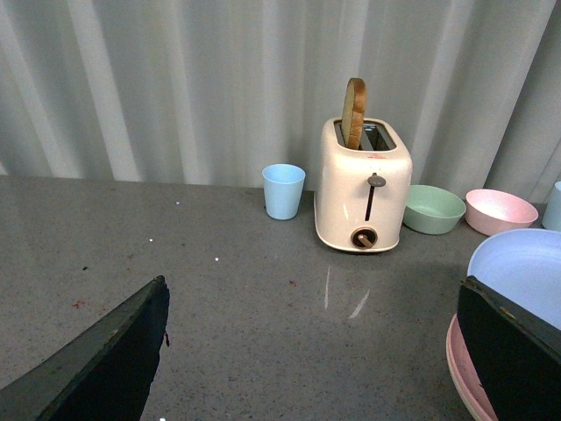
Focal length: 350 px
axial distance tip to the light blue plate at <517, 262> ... 22.8 centimetres.
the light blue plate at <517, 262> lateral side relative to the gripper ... Right.
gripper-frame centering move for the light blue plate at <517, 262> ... Right 25.4 centimetres, down 16.7 centimetres.
